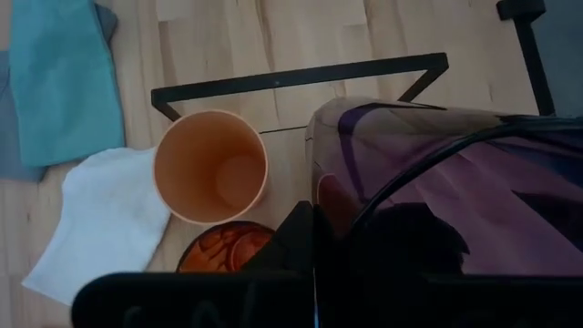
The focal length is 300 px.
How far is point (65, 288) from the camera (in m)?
0.346
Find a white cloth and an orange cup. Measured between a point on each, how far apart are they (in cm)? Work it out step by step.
White cloth: at (114, 215), depth ≈ 34.0 cm
Orange cup: at (211, 168), depth ≈ 29.8 cm
Gap across the image ≈ 13.7 cm
Depth gap = 34.0 - 29.8 = 4.2 cm
Distance = √(gap across the image² + depth gap²) = √(13.7² + 4.2²) = 14.3 cm
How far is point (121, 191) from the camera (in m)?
0.331
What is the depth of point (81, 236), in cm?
34.9
